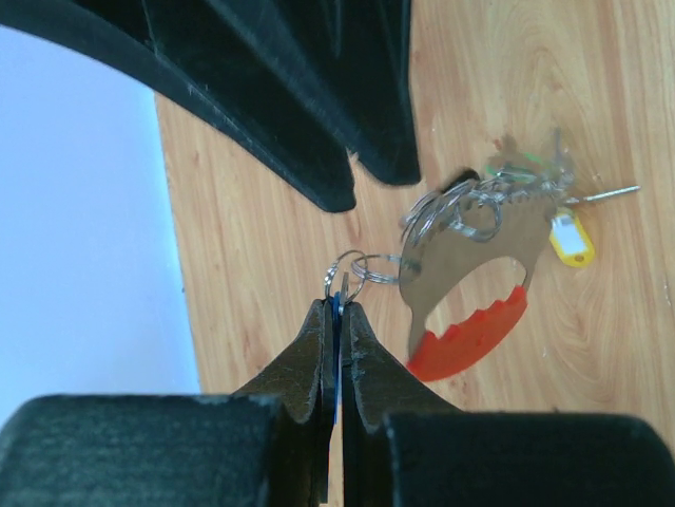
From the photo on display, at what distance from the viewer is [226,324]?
0.608 meters

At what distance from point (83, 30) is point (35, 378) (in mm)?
570

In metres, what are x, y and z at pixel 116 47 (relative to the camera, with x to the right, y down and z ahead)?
(-0.058, -0.054, 0.119)

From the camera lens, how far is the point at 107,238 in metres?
0.631

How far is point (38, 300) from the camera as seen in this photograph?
1.853 ft

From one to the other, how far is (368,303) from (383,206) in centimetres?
9.5

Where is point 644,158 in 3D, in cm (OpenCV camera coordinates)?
(19.1, -5.9, 27.9)

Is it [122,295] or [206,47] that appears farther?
[122,295]

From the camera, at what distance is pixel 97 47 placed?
0.397 ft

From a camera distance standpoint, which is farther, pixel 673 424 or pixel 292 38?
pixel 673 424

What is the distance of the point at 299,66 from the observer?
0.102 meters

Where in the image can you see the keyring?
(381, 269)

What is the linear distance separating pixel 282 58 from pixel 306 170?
0.134 feet

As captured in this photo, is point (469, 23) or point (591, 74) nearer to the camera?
point (591, 74)

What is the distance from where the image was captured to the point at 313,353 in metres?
0.100

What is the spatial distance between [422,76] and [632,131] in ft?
0.542

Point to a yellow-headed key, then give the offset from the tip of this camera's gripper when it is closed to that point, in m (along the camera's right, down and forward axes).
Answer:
(572, 238), offset (0.155, -0.029, 0.149)

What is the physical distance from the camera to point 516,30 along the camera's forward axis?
0.324 metres

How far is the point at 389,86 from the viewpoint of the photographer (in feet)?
0.378
